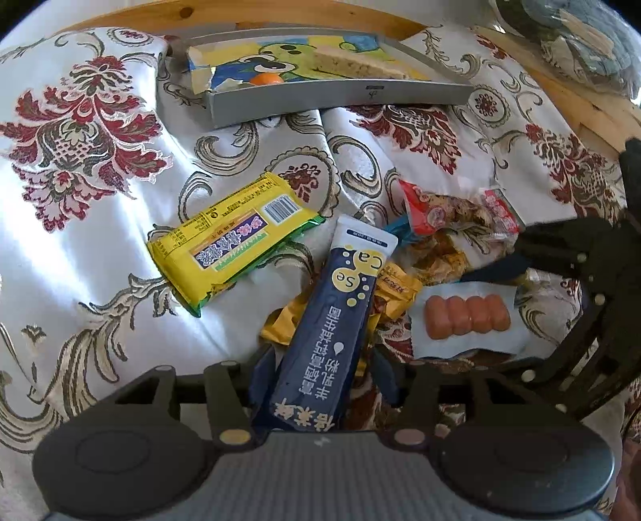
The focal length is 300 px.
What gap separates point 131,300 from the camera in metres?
0.137

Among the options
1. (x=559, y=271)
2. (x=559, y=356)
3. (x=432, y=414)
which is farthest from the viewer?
(x=559, y=271)

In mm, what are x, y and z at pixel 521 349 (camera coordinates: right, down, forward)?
(134, 48, 164)

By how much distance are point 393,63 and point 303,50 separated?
0.501 feet

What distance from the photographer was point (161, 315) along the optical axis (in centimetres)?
14.1

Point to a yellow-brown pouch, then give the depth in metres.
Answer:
[398,287], 0.201 metres

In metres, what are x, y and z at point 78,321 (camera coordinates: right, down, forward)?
(-0.118, 0.021, 0.106)

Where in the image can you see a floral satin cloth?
(80, 140)

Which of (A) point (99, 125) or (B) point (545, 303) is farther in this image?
(B) point (545, 303)

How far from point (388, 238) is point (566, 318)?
16.6 cm

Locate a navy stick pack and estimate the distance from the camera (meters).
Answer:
(327, 316), 0.157 meters

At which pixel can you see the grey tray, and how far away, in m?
[341, 98], 0.257 m

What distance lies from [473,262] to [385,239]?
0.332 ft

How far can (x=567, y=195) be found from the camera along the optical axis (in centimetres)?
26.9

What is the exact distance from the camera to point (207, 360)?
0.457ft

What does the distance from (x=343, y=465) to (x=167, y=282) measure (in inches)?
5.76

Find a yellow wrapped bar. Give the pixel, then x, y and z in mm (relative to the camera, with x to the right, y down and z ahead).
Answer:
(232,244), at (-55, -21, 175)

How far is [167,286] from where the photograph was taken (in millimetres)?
154

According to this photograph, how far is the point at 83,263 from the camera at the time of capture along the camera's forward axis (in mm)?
127

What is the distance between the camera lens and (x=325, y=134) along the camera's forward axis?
259mm

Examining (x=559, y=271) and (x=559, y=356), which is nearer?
(x=559, y=356)

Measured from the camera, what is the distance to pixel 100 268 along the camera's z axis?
13.4cm
